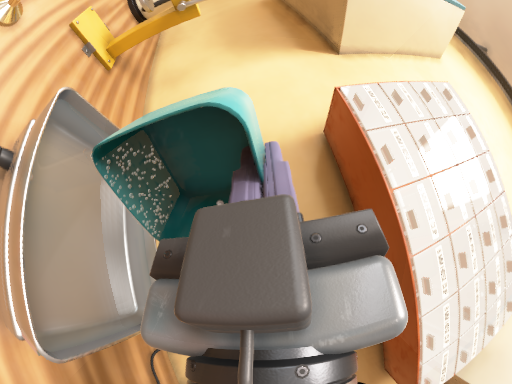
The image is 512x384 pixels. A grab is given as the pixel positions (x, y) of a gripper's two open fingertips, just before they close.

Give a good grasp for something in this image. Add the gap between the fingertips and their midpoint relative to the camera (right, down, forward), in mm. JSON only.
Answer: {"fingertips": [[7, 194], [34, 203]], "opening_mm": 27, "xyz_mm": [-173, 5, 70]}

